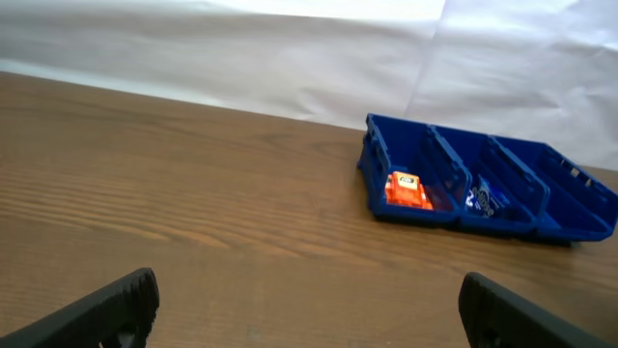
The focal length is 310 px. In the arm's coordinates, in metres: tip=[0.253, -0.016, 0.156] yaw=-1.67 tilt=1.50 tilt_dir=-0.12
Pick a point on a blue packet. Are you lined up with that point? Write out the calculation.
Blue packet: at (488, 203)
Going straight down, the gripper lands: below the image
Error right in the image ≈ 0.251 m
Error up in the image ≈ 0.275 m
Image right, in the arm's axes = (cos(yaw), sin(yaw)) = (cos(-1.67), sin(-1.67)) = (-0.099, -0.995)
Image up, in the arm's axes = (-sin(yaw), cos(yaw)) = (0.995, -0.099)
Move = error right × image right + error up × image up = 0.251 × (-0.099, -0.995) + 0.275 × (0.995, -0.099) = (0.249, -0.277) m
Goal = tip + move = (0.253, -0.016) + (0.249, -0.277) = (0.502, -0.293) m
Distance to move = √(0.249² + (-0.277)²) = 0.372 m
Lined up (within 0.02 m)? 0.372 ≥ 0.02, so no
